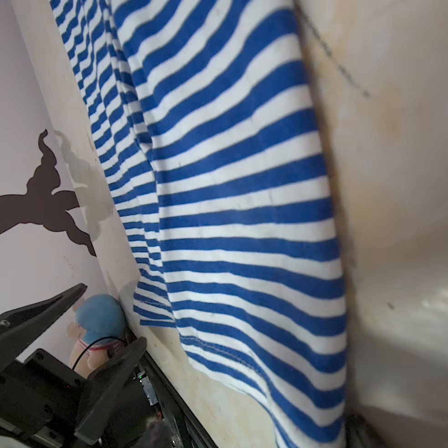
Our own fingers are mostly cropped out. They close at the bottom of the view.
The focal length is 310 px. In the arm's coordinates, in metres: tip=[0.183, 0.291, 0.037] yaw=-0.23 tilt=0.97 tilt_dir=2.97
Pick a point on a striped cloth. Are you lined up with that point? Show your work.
Striped cloth: pixel (189, 71)
Where the gripper would land if lowered vertically: (277, 419)
Offset right in the picture: about -0.056 m
Offset up in the picture: about 0.092 m
Picture right, in the arm's axes = (cos(yaw), sin(yaw)) = (cos(-0.23), sin(-0.23)) = (0.974, -0.228)
Picture up, in the arm's axes = (-sin(yaw), cos(yaw)) = (0.228, 0.974)
Move = offset right * picture right + offset up * picture up = -0.056 * (0.974, -0.228) + 0.092 * (0.228, 0.974) = (-0.034, 0.102) m
New position = tip + move = (0.183, 0.291) + (-0.034, 0.102) = (0.149, 0.393) m
Length of the move = sqrt((-0.034)^2 + 0.102^2) = 0.108 m
Lined up (within 0.02 m)? 0.108 >= 0.02, so no
